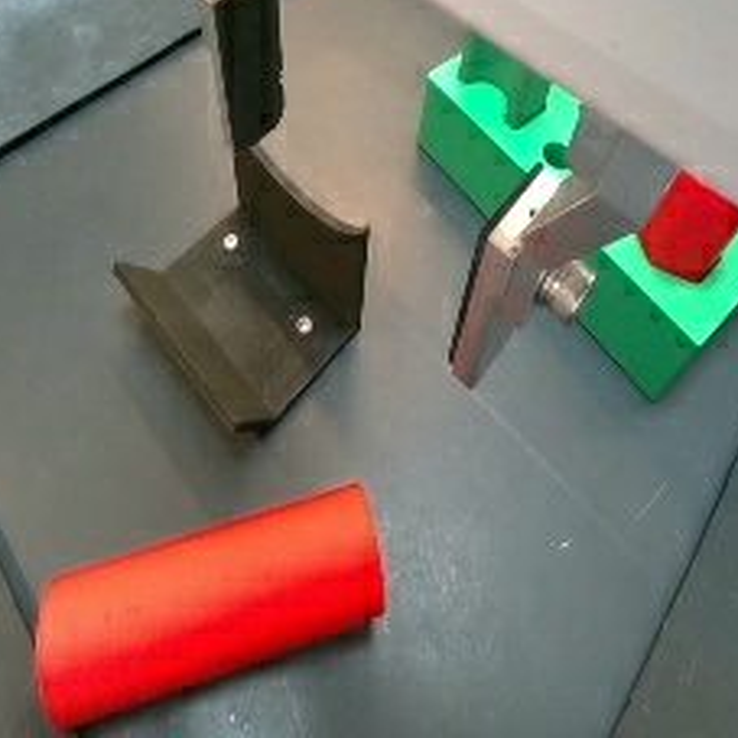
Prompt: hey which is further back, the board at (x=476, y=151) or the cylinder at (x=209, y=599)
Response: The board

Prompt: Could you tell me how long the cylinder at (x=209, y=599) is in the real world?
Response: 6.0 inches

